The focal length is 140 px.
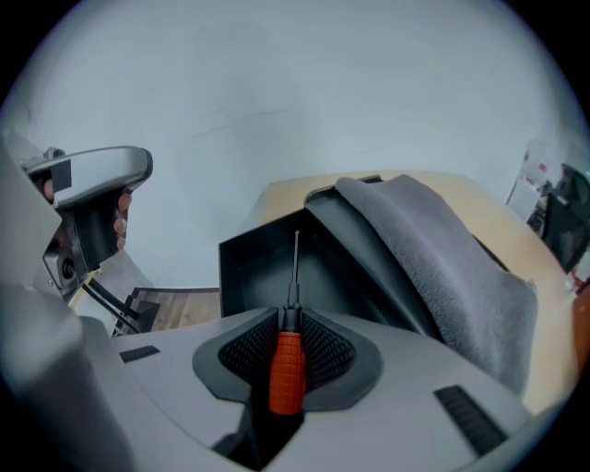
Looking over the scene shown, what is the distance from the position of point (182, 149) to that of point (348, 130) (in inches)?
21.40

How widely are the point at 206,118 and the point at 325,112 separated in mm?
353

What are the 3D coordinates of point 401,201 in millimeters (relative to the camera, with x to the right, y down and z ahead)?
(131, -44, 145)

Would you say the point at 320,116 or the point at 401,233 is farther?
the point at 320,116

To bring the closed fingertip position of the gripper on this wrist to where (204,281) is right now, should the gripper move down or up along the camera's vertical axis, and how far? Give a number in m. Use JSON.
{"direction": "down", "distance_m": 0.259}

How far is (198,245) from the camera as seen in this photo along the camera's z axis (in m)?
0.63

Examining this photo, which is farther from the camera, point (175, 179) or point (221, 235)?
point (221, 235)

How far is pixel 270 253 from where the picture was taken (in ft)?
0.60

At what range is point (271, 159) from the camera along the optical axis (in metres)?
0.41

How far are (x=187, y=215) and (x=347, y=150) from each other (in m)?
0.67

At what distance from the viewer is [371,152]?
0.40 metres

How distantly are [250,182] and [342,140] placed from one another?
337mm

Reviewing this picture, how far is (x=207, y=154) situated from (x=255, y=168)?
169 mm

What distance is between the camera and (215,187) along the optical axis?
0.45 m

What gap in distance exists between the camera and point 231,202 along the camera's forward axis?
1.635 feet

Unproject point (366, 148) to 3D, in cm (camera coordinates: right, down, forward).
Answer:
(23.9, -29.7, 39.3)

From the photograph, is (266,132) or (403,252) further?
(266,132)

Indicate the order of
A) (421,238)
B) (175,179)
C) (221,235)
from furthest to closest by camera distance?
(221,235)
(175,179)
(421,238)

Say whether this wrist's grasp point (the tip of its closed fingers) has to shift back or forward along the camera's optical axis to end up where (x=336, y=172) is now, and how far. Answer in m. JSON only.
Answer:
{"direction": "forward", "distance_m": 0.342}

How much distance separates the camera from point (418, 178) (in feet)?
1.19

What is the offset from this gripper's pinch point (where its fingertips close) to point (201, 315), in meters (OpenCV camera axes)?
(-0.677, 0.520, 0.716)

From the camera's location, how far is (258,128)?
0.34m

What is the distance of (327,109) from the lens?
314 mm

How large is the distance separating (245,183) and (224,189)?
0.09 m

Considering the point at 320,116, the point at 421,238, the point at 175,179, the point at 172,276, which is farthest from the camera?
the point at 172,276

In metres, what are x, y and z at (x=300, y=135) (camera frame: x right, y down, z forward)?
(0.017, -0.307, 0.364)

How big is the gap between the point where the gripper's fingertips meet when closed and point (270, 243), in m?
0.09
